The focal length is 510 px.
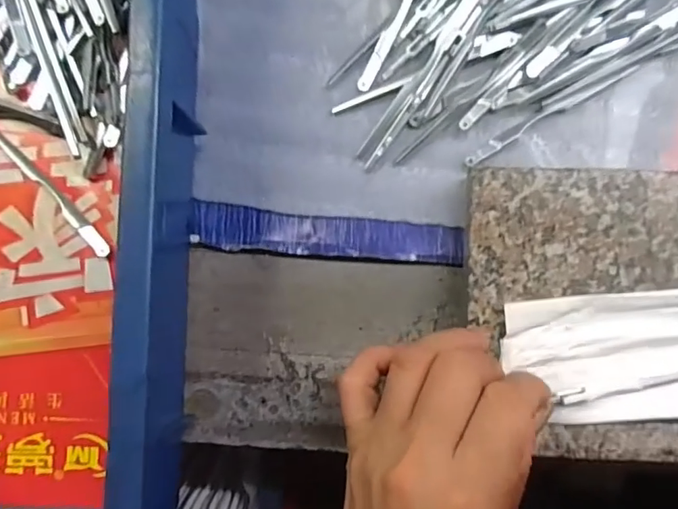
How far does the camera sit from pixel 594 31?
0.256 m

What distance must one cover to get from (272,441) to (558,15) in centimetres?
26.7

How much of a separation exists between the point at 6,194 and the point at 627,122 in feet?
1.102

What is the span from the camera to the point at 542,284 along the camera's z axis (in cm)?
22.7

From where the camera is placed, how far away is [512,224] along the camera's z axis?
23.3cm

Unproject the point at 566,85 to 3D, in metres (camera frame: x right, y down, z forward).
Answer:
(0.119, -0.088, 0.261)

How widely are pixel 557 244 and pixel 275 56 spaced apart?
0.180m

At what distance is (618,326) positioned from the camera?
0.217 metres

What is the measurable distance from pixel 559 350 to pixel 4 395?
28.2cm

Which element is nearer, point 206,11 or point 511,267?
point 511,267

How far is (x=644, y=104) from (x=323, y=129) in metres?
0.171

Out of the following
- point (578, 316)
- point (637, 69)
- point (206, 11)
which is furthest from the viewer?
point (206, 11)

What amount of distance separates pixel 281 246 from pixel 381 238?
0.053 metres

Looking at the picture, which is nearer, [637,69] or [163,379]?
[163,379]

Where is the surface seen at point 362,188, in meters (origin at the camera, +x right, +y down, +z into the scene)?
(0.014, -0.035, 0.274)

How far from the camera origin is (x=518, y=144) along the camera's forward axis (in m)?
0.265

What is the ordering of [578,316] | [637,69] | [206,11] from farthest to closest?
[206,11] > [637,69] > [578,316]

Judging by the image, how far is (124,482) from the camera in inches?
7.66

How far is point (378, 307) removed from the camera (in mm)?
267

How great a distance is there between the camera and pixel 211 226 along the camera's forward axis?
28.3cm

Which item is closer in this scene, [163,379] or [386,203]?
[163,379]

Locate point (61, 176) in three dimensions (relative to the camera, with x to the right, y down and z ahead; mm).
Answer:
(-149, -41, 293)

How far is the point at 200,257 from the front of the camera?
28.3cm
